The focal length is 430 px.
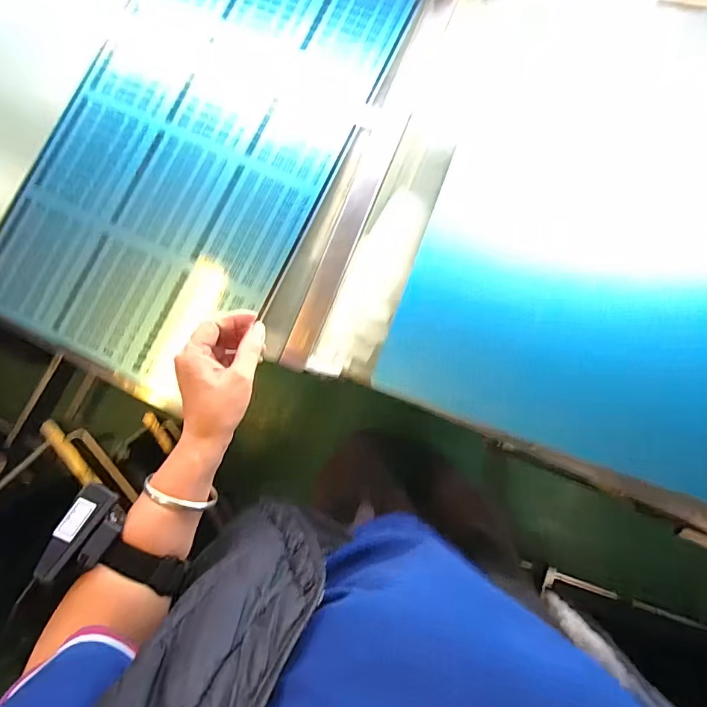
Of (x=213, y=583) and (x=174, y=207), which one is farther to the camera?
(x=174, y=207)

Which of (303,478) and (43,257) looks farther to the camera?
(303,478)

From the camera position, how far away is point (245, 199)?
501 mm

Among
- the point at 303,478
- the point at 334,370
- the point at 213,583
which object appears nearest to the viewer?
the point at 213,583

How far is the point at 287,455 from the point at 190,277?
2.870 feet

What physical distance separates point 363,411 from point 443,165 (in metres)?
0.932

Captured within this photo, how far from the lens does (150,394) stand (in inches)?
19.50

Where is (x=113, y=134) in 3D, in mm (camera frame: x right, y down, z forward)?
(-296, -271, 509)

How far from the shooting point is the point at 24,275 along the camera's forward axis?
498mm

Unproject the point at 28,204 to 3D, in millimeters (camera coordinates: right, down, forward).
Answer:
(-397, -184, 504)

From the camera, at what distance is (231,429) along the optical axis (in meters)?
0.366

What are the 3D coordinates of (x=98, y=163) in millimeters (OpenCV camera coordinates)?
(-310, -233, 505)

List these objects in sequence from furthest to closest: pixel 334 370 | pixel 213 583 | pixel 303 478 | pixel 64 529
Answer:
pixel 303 478 → pixel 334 370 → pixel 64 529 → pixel 213 583

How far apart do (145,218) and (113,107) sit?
156 mm

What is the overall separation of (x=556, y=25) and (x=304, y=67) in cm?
31.0

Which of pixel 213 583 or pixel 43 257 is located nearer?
pixel 213 583

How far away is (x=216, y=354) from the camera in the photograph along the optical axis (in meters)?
0.404

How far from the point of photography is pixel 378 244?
0.497 meters

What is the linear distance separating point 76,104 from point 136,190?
14.9cm

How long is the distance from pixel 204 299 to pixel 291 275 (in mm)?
104

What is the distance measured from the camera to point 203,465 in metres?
0.349

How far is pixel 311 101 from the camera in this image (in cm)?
52.1

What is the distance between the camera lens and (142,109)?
0.518m
